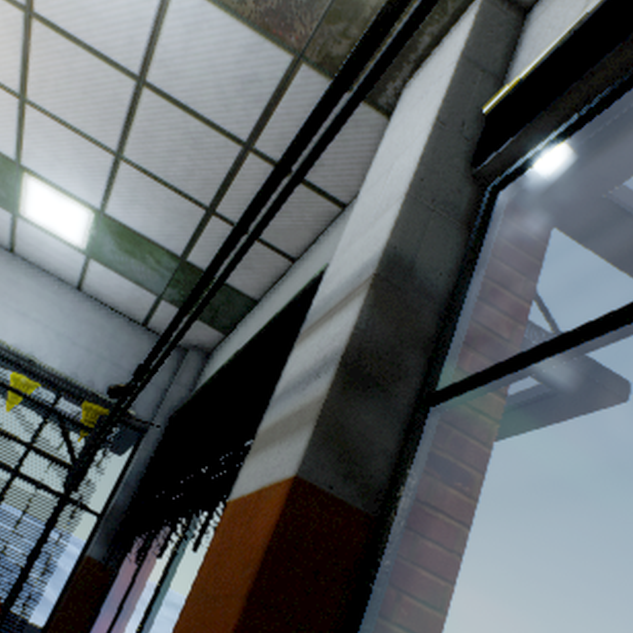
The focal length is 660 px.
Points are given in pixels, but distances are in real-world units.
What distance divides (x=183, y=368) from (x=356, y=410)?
5515 millimetres

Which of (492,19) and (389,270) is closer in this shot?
(389,270)

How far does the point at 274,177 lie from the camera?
106 inches

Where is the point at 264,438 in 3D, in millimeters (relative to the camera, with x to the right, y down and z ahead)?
(-238, 542, 2828)

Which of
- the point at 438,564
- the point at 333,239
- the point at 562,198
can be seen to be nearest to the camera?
the point at 438,564

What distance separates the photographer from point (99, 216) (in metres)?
6.34

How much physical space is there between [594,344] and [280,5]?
301 cm

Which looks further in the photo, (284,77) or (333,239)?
(333,239)

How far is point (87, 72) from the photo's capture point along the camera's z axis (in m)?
4.94

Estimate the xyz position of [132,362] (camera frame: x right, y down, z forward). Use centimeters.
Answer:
(-223, 57, 766)

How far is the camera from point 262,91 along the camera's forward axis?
464 cm

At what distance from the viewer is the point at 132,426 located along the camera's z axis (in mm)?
7440

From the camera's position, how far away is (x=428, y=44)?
4.07 m

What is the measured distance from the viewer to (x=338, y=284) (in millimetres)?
3147

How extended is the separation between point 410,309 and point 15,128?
4.51m

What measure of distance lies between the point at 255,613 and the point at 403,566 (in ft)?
1.90

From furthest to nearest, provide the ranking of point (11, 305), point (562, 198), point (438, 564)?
point (11, 305), point (562, 198), point (438, 564)

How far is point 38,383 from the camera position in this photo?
6.79 m

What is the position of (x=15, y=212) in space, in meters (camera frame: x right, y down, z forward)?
(-3.22, -1.10, 6.76)

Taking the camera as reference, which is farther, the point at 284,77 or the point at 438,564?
the point at 284,77

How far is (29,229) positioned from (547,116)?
18.7 feet

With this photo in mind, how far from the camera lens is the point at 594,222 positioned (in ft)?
10.5

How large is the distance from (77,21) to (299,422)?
11.7 ft
